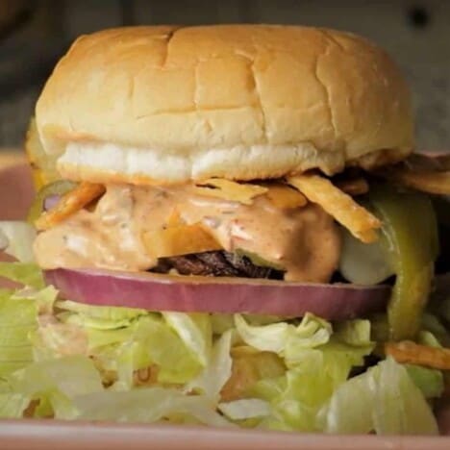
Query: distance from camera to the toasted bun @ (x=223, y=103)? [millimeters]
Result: 485
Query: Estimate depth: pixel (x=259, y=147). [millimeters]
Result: 488
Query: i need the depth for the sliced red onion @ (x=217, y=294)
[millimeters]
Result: 491
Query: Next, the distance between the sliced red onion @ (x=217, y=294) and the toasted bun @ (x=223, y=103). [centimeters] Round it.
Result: 5
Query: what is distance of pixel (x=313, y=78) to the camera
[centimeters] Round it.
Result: 49
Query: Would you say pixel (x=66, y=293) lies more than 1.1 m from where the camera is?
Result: no
